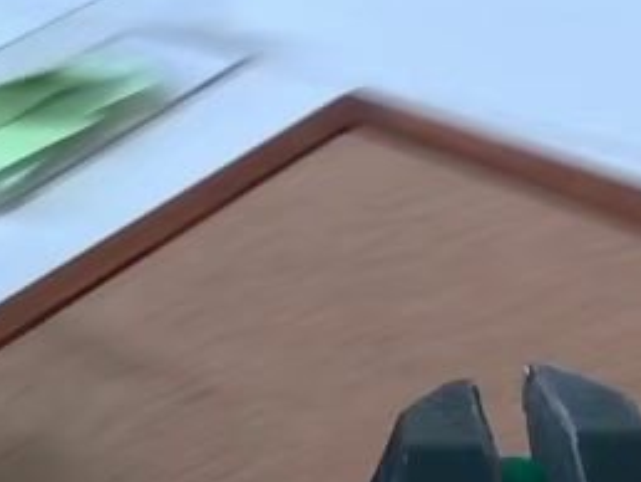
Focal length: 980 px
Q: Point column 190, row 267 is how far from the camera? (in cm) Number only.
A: 30.1
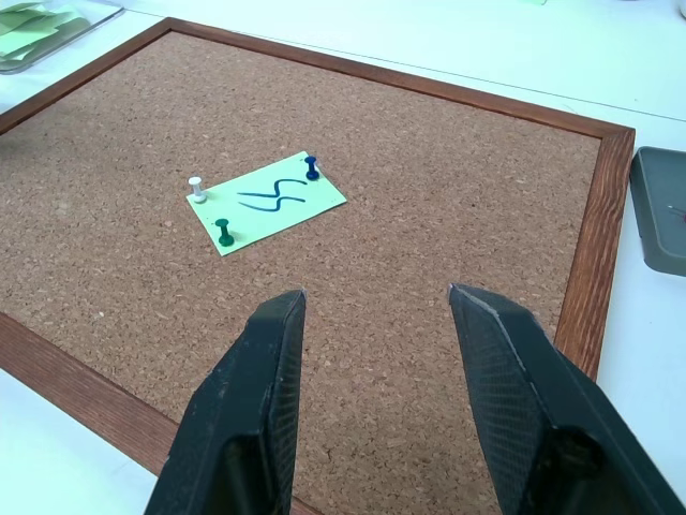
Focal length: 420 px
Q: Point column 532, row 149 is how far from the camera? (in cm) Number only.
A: 26.0
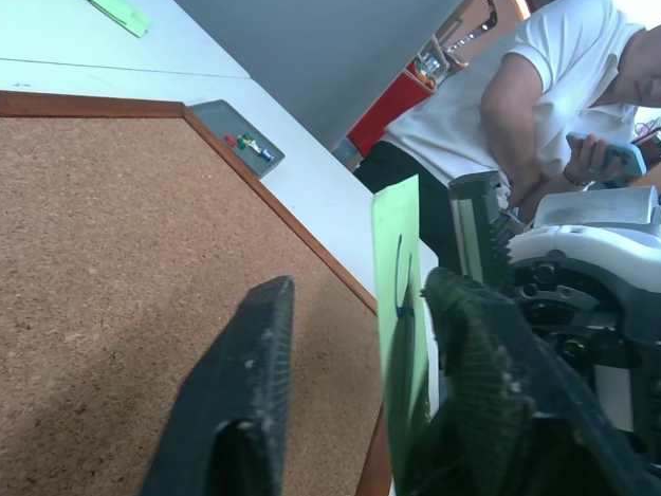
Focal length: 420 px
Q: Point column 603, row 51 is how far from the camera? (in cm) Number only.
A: 91.1
